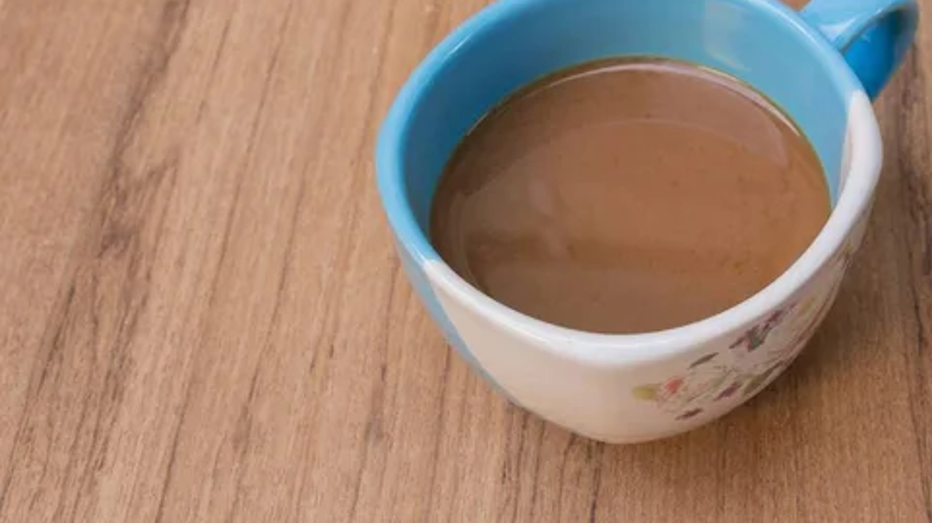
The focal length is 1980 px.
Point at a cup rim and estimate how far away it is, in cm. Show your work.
Location: (659, 338)
Opposite edges: (376, 179), (880, 159)
Apparent size = sqrt((880 - 376)^2 + (179 - 159)^2) = 504 px
Physical size ≈ 9.3 cm
Distance from the camera = focal length * physical size / apparent size = 1980 * 9.3 / 504 = 36.5 cm
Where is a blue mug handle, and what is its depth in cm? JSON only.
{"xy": [865, 24], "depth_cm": 39.6}
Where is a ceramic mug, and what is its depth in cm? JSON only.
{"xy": [675, 30], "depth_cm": 41.7}
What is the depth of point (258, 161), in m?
0.450
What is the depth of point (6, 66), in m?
0.470
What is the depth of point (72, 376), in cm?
41.7
